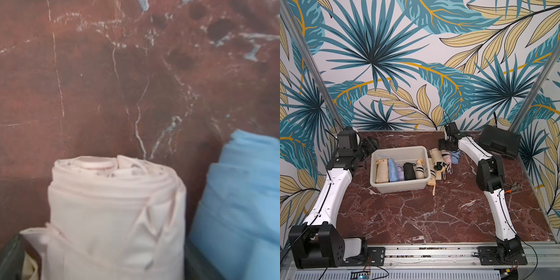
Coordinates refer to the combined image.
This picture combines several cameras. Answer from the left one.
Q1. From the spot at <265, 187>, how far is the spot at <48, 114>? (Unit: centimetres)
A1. 11.1

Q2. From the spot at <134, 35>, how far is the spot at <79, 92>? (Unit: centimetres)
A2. 4.6

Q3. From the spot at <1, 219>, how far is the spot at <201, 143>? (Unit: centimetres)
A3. 12.8

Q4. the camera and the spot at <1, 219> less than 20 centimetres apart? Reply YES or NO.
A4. YES

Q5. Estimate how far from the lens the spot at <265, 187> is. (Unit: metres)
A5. 0.089

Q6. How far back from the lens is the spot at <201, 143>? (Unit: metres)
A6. 0.125

